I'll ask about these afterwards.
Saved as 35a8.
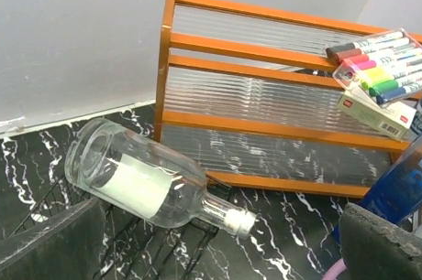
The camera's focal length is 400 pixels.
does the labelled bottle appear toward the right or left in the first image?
left
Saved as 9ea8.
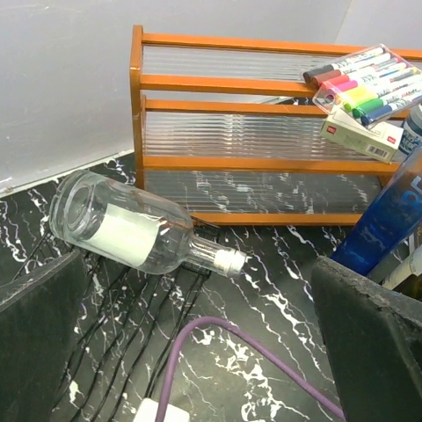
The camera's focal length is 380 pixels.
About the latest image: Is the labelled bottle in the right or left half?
left
